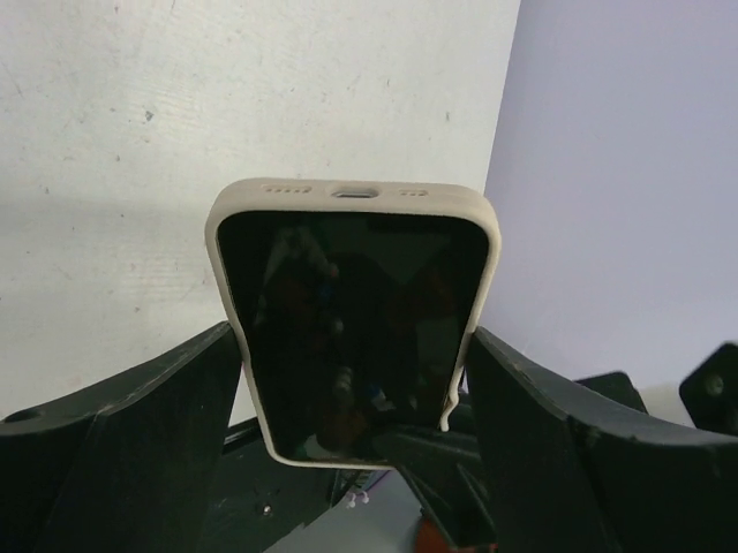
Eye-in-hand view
the dark screen at pixel (347, 324) compared to the beige case at pixel (352, 194), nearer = the beige case
sensor-to-surface at (580, 528) distance = 7 centimeters
the surface at (675, 399) distance to camera = 67 centimeters
the surface at (447, 91) camera distance = 55 centimeters
the surface at (518, 339)/the surface at (586, 447) farther from lens = the surface at (518, 339)
distance camera to the surface at (519, 68) = 73 centimeters
